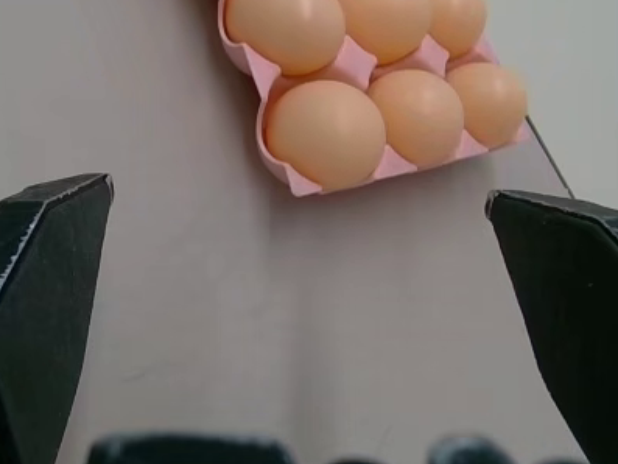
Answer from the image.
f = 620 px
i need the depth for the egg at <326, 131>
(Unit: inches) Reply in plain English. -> In camera coordinates, the egg at <326, 131> has a depth of 8.1 in.
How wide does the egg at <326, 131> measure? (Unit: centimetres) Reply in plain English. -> The breadth of the egg at <326, 131> is about 4.1 cm.
